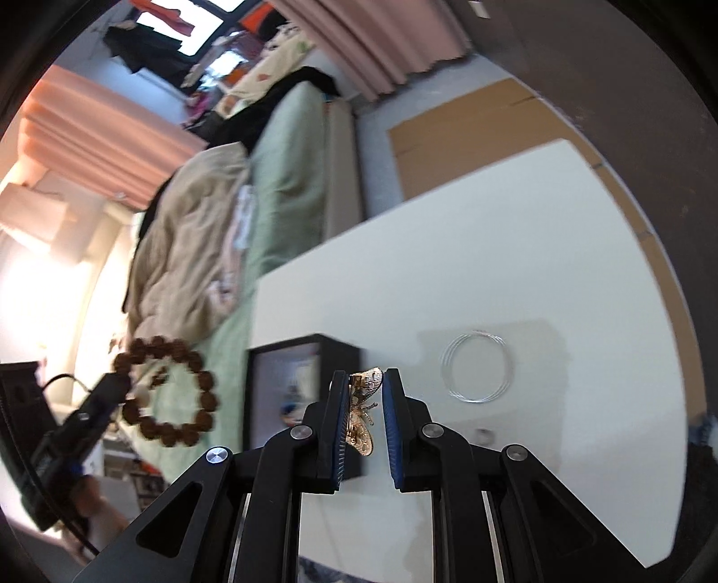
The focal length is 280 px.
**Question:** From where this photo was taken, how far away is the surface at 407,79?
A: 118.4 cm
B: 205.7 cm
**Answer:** A: 118.4 cm

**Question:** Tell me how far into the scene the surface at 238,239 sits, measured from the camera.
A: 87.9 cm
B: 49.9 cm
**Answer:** B: 49.9 cm

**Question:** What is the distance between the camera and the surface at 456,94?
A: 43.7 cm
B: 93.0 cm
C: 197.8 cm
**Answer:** B: 93.0 cm

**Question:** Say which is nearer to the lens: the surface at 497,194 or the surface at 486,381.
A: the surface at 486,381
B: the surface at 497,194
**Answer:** A: the surface at 486,381

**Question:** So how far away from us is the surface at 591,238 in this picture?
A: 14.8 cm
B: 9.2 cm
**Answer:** A: 14.8 cm

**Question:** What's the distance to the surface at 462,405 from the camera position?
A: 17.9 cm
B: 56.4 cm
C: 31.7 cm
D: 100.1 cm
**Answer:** A: 17.9 cm

